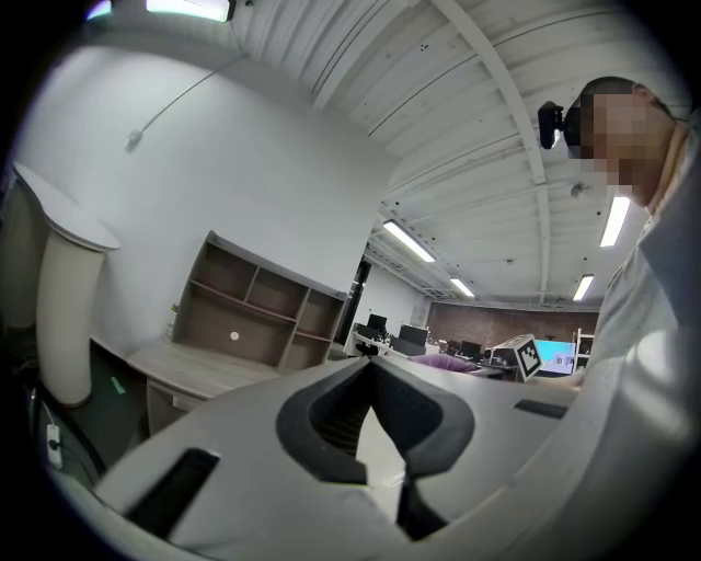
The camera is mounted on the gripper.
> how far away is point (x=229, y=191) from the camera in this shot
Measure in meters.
0.796m
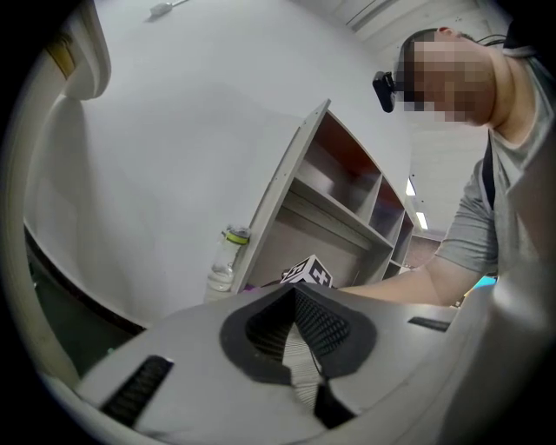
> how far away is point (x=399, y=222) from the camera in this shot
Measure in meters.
0.532m
